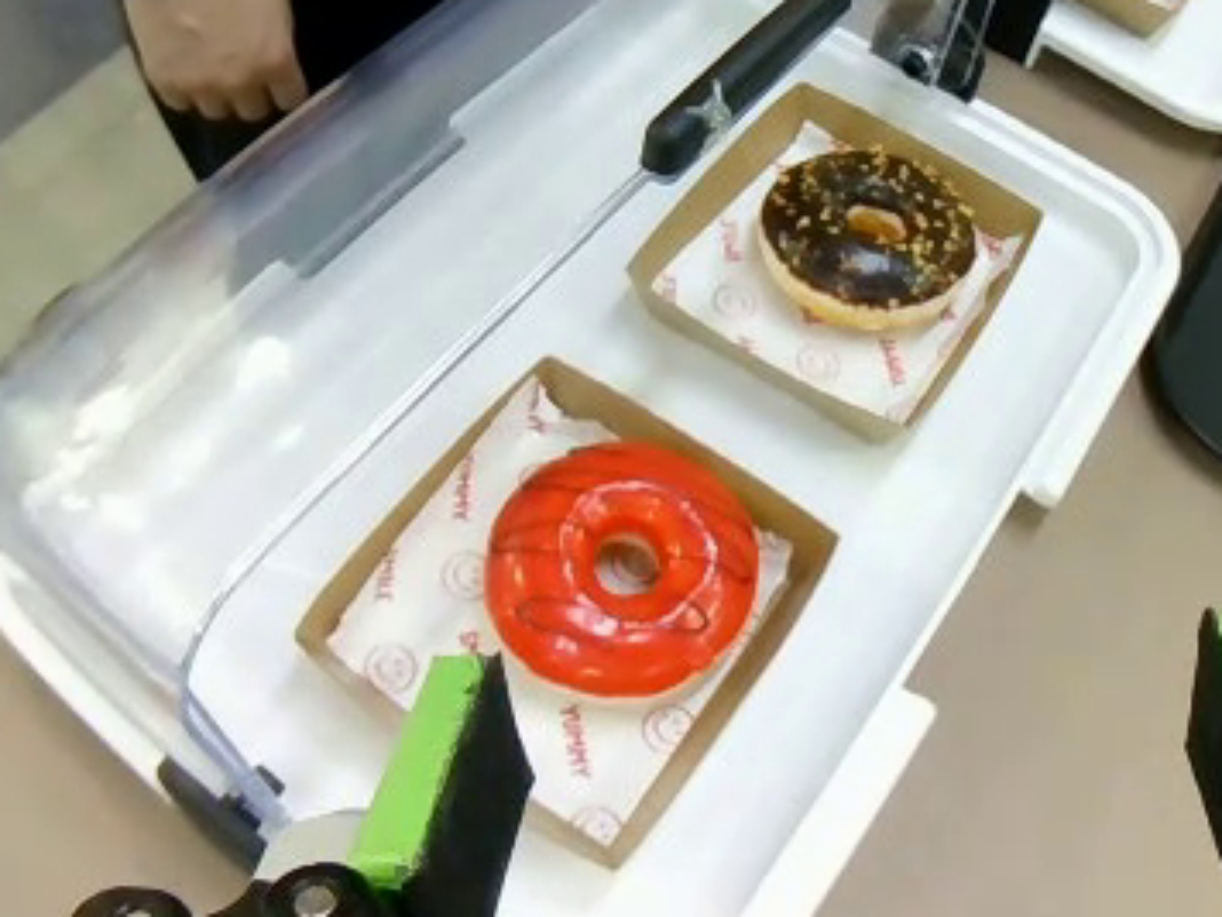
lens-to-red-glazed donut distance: 39 centimetres
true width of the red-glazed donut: 9 centimetres
